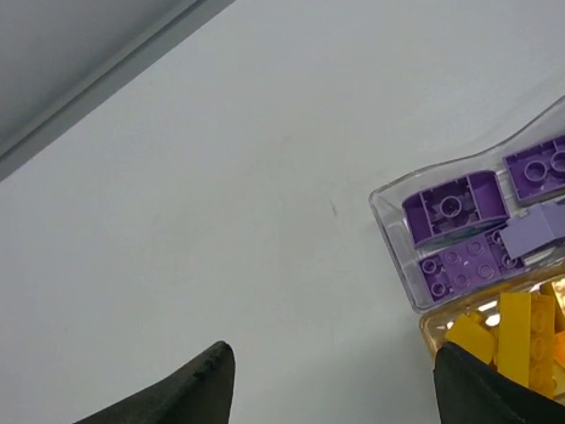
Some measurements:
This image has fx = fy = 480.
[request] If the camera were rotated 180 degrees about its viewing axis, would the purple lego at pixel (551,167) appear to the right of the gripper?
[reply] no
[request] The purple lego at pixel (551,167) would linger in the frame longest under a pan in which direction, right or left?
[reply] right
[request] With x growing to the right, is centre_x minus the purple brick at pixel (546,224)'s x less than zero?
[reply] yes
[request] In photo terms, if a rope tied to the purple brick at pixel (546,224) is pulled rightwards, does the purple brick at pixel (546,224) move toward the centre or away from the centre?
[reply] away from the centre
